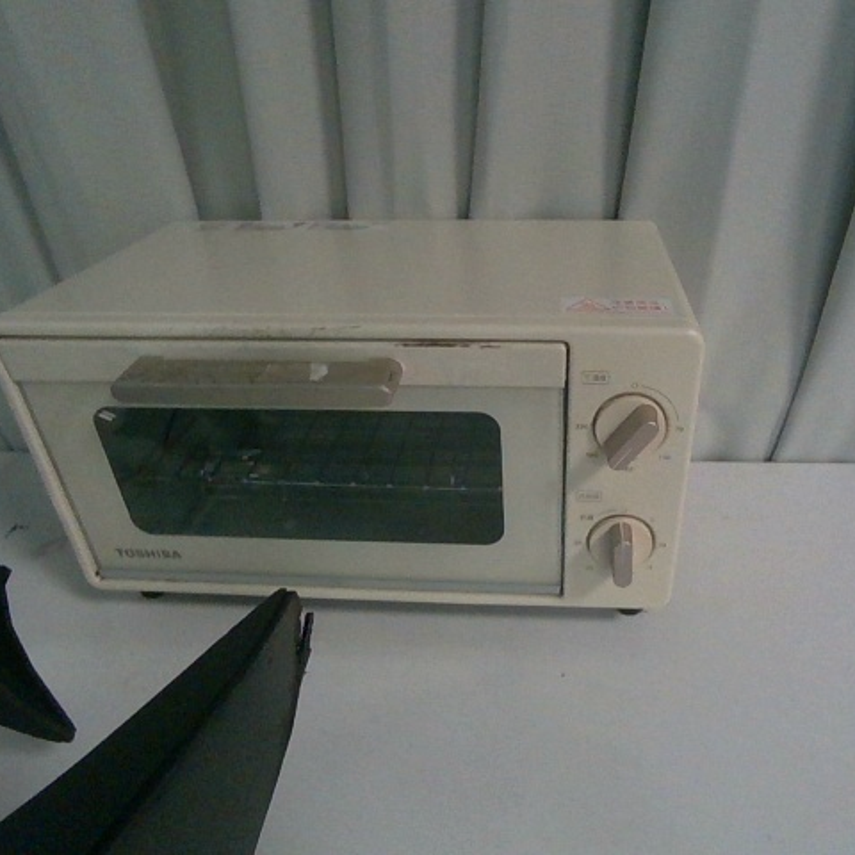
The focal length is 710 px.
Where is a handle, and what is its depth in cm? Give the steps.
Location: (162, 382)
Edges: (114, 381), (398, 384)
Size in pixels = √((398 − 114)² + (384 − 381)²) = 284 px
Real size ≈ 13.5 cm
Depth = focal length × real size ÷ size in pixels = 710 × 13.5 ÷ 284 = 33.8 cm
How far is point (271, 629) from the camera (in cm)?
8.8
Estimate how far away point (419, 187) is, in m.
0.486
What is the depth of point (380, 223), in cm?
49.3
